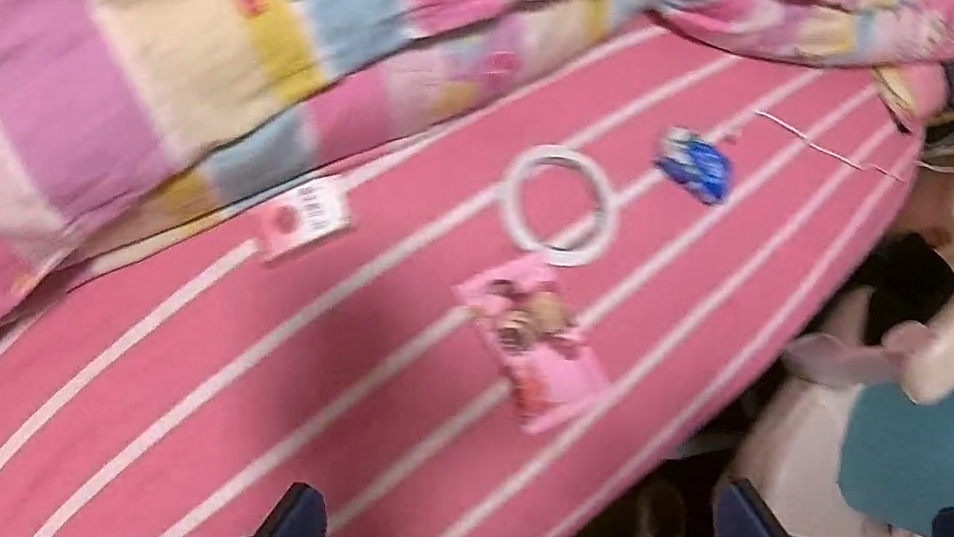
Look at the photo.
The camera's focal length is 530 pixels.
Which object has less sideways clearance from the picture's right border, the pink snack wrapper located at (537, 339) or the small pink tag located at (303, 218)?

the pink snack wrapper

Which would need the smaller protective sleeve, the pink snack wrapper located at (537, 339) or the small pink tag located at (303, 218)?

the small pink tag

If x were measured rightward from the left edge, which of the crumpled blue wrapper located at (696, 166) and the image centre would have the higher x, the centre or the object?

the object

Which vertical edge of the picture, left or right, is nearest to the small pink tag located at (303, 218)?

left

If this photo were printed on thin paper and held up to a light, would the crumpled blue wrapper located at (696, 166) look to the left or right of the pink snack wrapper located at (537, 339) when seen from the front?

right

